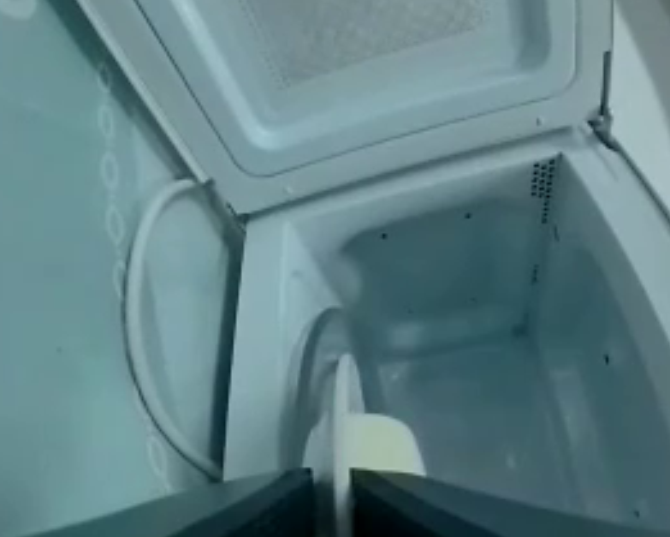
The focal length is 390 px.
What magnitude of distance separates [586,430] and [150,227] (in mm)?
364

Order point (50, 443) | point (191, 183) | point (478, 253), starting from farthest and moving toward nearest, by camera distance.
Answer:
1. point (478, 253)
2. point (191, 183)
3. point (50, 443)

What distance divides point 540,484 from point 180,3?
458 mm

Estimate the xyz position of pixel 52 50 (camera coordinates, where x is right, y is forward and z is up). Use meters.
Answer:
(-0.130, 0.144, 0.103)

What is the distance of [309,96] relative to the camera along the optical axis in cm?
19.9

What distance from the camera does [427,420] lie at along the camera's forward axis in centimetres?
39.9

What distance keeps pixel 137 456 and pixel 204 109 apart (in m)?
0.176

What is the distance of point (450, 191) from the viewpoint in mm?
232

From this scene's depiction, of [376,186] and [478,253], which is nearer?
[376,186]

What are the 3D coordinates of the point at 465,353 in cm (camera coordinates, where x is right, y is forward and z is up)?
(14.6, 41.4, -9.4)

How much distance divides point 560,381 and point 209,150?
14.07 inches

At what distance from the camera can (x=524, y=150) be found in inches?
8.32

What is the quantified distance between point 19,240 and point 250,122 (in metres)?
0.132

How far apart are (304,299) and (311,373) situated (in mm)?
55

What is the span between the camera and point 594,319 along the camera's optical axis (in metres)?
0.248

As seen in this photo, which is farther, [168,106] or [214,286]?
[214,286]

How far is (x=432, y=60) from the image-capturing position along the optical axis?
7.19 inches

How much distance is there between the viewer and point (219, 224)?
0.826ft

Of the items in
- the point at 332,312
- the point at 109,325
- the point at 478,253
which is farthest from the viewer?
the point at 478,253

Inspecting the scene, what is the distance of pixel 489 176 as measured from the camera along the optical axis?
222 millimetres

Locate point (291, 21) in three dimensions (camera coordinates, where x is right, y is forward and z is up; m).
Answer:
(-0.021, 0.172, 0.121)

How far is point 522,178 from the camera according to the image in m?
0.223

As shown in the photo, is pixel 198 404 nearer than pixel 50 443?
No
